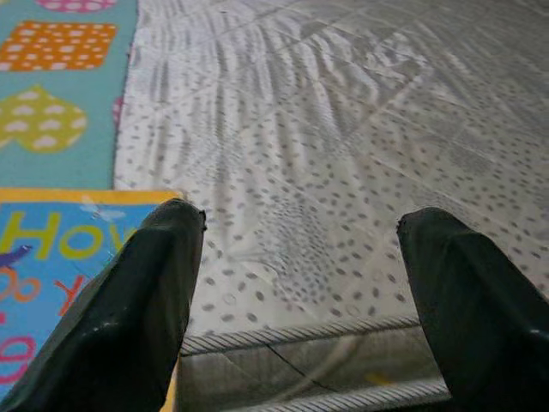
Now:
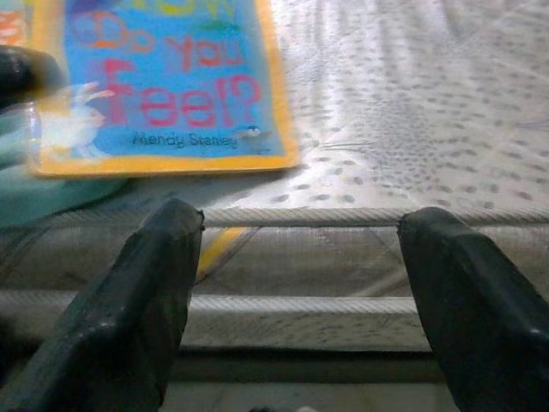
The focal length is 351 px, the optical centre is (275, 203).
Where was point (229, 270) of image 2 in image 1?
hidden
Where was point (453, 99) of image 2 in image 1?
[341, 200]
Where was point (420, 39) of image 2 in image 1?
[311, 133]
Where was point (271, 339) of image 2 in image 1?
out of view
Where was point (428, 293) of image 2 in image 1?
on the gripper
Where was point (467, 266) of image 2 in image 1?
on the gripper
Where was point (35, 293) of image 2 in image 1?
out of view
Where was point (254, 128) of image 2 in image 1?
hidden
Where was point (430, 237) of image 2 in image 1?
on the gripper
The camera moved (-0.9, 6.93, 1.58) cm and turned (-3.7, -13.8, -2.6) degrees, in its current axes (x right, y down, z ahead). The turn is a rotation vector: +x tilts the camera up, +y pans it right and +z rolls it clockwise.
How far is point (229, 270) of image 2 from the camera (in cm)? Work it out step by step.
Same point in image 1: hidden, so can't triangulate
Depth: about 23.5 cm
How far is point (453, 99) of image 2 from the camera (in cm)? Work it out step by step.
Same point in image 1: (341, 200)
Lens distortion: small
With the camera's turn undone = (341, 200) rotated by (3.7, 13.8, 2.6) degrees = (435, 181)
Shift in y = 181 - 99 = 82 px
Pixels from centre = 181 - 203 = -22 px
Depth = (focal length * move down - pixels from centre * move ahead) / shift = (351 * 6.93 - (-22) * 1.58) / 82 = (2432.43 - (-34.76)) / 82 = 2467.19 / 82 = 30.1 cm
